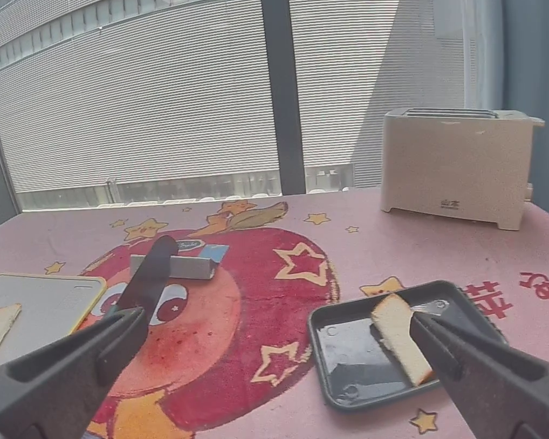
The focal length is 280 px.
<question>Is the spot at pixel <163, 409> further away from the camera than the spot at pixel <93, 50>? Yes or no?</question>
<answer>no</answer>
<question>Seen from the camera, which is farther off, the spot at pixel <68, 292> or the spot at pixel <372, 98>?</question>
<answer>the spot at pixel <372, 98></answer>
<question>From this vantage point, how far off is the dark plate at pixel <351, 368>?</question>
<answer>0.211 metres</answer>
<question>Let me know how far beyond the spot at pixel <464, 335> the spot at pixel <347, 399> sits along the viewing direction.</question>
<answer>0.105 metres</answer>
